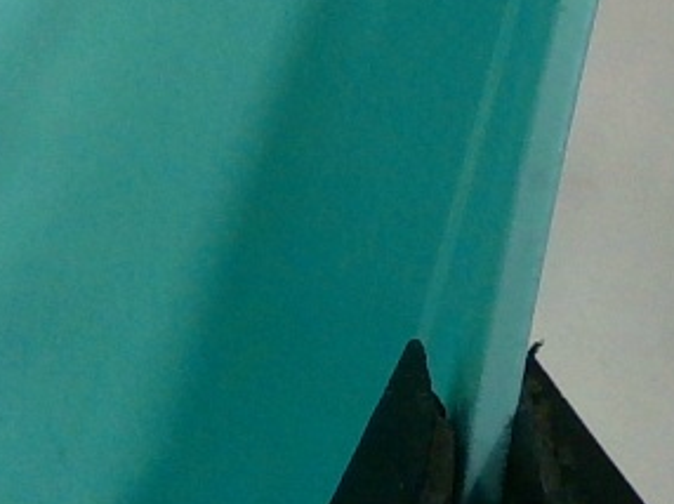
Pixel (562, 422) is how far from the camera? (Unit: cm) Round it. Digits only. 9
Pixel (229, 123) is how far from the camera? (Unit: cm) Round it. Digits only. 20
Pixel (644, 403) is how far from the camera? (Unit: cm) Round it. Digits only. 28
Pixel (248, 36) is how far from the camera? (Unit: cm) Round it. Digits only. 21
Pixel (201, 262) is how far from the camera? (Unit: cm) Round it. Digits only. 20
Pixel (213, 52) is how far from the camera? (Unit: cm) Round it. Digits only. 21
